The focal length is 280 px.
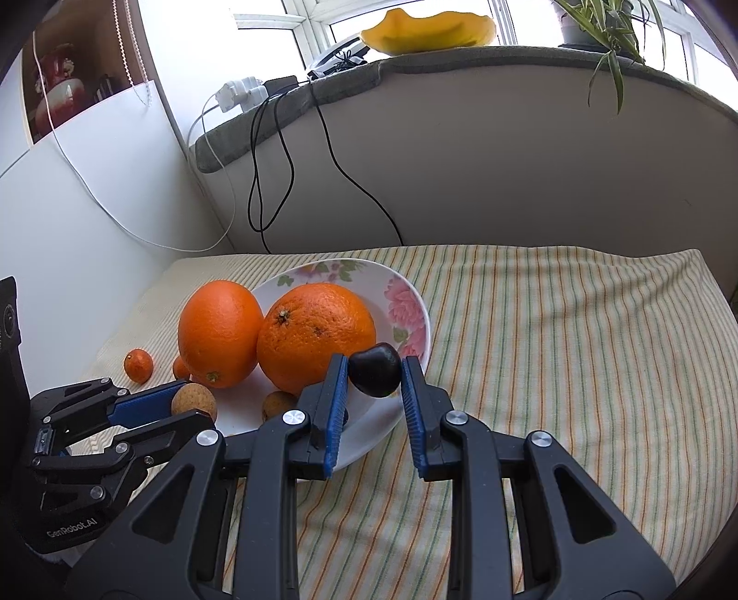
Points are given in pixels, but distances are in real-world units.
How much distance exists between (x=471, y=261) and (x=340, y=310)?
0.457 ft

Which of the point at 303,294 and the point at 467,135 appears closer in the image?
the point at 303,294

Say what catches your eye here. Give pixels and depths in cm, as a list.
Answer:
- dark cherry-like fruit [375, 372]: 11.3 cm

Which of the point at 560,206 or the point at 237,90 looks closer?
the point at 560,206

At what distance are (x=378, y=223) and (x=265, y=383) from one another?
0.317 metres

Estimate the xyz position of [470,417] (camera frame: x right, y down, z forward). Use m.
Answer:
(0.031, 0.039, 0.078)

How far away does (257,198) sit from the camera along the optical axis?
460 mm

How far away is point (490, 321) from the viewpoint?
18.6 centimetres

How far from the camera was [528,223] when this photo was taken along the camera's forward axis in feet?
1.138

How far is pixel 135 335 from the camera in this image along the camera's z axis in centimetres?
31.5

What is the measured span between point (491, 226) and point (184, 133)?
63.2cm

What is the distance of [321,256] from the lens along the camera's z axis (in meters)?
0.311

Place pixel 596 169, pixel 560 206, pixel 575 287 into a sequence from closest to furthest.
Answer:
pixel 575 287
pixel 596 169
pixel 560 206

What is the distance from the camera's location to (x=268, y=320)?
0.521 feet

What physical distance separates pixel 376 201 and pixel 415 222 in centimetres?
6.7

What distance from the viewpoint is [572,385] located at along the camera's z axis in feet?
0.430

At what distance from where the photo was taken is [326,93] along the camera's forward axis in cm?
31.2

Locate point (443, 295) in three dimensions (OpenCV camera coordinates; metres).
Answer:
(0.057, 0.003, 0.219)
